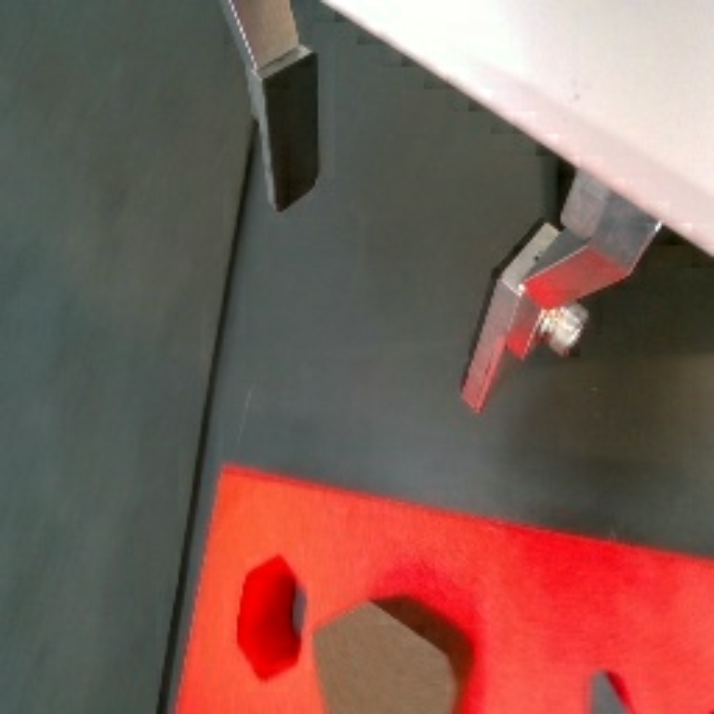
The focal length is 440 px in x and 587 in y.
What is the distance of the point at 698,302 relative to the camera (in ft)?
0.654

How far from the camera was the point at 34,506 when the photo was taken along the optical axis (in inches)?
9.21

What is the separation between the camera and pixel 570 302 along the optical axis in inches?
4.02

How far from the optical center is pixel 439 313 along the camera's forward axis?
0.809 feet

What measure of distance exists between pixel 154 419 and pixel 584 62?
0.865 ft

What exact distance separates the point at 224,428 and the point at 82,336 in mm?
93

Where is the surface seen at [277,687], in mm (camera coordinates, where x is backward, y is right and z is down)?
(-179, -29, 102)

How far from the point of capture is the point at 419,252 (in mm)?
261

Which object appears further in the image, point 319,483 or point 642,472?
point 319,483

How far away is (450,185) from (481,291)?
0.187 ft

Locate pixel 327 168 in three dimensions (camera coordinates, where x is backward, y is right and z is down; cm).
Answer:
(-30.5, -1.5, -10.0)

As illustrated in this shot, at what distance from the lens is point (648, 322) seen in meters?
0.205

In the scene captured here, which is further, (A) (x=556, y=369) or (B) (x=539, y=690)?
(A) (x=556, y=369)

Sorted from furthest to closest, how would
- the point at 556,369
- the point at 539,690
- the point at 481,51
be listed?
1. the point at 556,369
2. the point at 539,690
3. the point at 481,51

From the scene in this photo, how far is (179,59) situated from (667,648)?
0.368m

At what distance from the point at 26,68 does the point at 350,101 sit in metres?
0.205

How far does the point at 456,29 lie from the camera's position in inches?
2.96

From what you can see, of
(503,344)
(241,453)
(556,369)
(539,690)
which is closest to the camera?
(503,344)

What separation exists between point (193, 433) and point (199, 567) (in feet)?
0.202

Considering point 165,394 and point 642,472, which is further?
point 165,394

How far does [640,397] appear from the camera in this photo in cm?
19.9

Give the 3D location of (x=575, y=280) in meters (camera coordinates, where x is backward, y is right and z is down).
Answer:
(-0.095, 0.050, -0.013)

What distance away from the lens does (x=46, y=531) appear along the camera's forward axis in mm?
234
